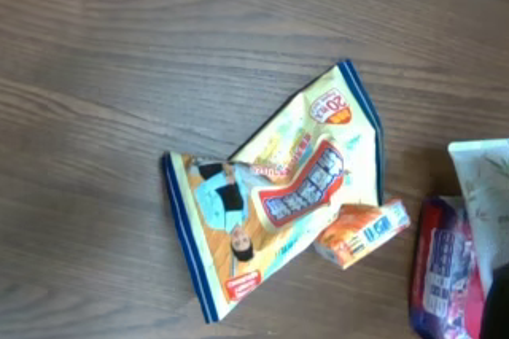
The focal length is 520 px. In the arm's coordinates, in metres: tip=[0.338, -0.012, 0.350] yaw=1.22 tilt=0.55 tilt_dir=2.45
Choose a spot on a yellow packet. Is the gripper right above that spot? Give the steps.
Yellow packet: at (258, 201)
Going straight down, the gripper lands at: (120, 182)
Gap right in the picture ≈ 0.109 m
Gap up in the picture ≈ -0.012 m
Picture right, in the arm's axes = (cos(yaw), sin(yaw)) = (cos(1.22), sin(1.22)) = (0.344, 0.939)
Picture up, in the arm's axes = (-sin(yaw), cos(yaw)) = (-0.939, 0.344)
Move = gap right × picture right + gap up × picture up = 0.109 × (0.344, 0.939) + (-0.012) × (-0.939, 0.344) = (0.049, 0.098) m
New position = tip + move = (0.338, -0.012) + (0.049, 0.098) = (0.387, 0.086) m
Distance to move = √(0.049² + 0.098²) = 0.110 m
Lined up (within 0.02 m)? 0.110 ≥ 0.02, so no
